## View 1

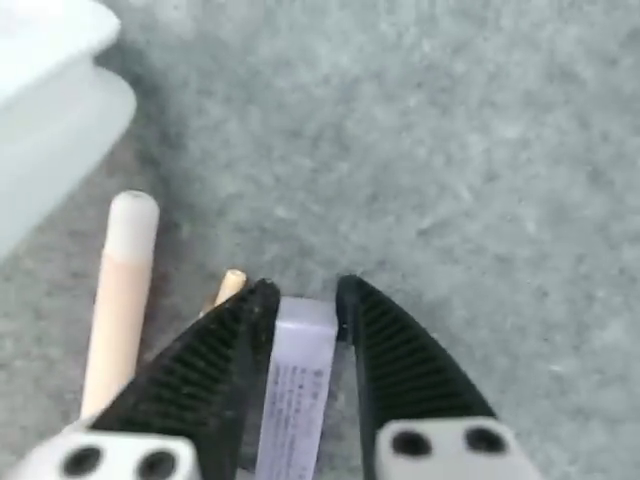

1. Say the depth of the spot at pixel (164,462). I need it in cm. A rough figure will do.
7 cm.
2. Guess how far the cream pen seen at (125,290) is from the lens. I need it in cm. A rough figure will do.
12 cm.
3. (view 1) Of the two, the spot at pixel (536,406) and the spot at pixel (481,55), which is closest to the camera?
The spot at pixel (481,55).
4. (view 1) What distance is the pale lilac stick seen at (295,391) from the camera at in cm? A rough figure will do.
12 cm.
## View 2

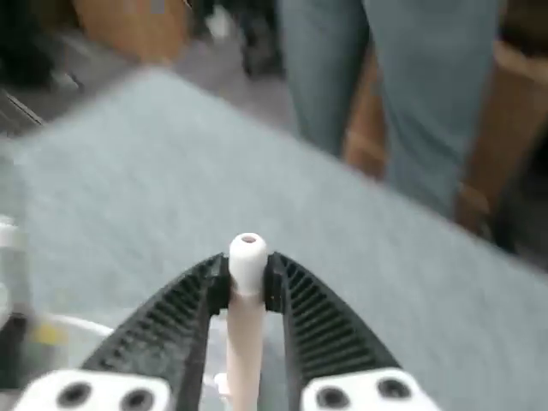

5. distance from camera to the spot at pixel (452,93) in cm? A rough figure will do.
61 cm.
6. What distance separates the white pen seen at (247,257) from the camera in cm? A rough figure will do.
12 cm.
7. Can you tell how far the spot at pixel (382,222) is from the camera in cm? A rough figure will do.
48 cm.
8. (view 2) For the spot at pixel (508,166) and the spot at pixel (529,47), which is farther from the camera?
The spot at pixel (508,166).
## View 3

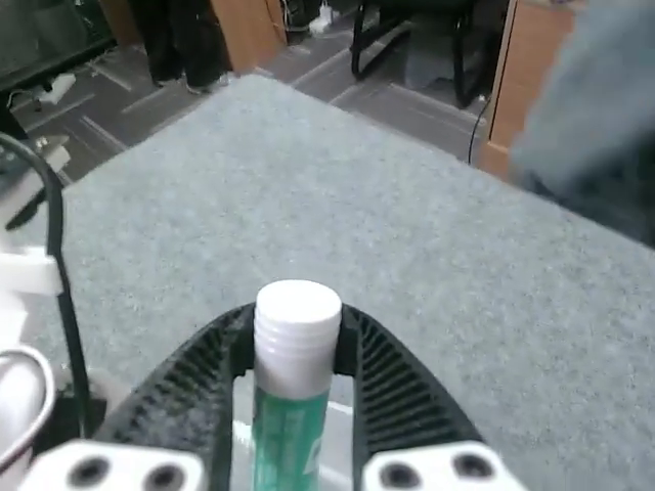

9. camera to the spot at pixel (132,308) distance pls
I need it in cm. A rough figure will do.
43 cm.
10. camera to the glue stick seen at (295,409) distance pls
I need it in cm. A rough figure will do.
12 cm.
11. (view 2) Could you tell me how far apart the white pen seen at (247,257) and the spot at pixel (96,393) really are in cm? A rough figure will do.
6 cm.
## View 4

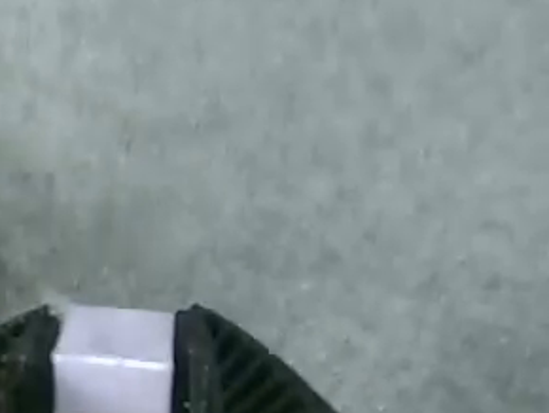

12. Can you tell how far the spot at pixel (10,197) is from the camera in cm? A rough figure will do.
30 cm.
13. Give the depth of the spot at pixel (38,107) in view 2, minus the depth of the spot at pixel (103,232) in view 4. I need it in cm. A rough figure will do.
140 cm.
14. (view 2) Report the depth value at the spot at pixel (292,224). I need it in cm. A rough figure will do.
47 cm.
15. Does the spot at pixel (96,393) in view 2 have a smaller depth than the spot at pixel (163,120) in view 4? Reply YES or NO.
YES.
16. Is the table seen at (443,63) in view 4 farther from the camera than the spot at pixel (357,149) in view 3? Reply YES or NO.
NO.
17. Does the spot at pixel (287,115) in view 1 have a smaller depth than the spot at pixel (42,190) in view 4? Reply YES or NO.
YES.
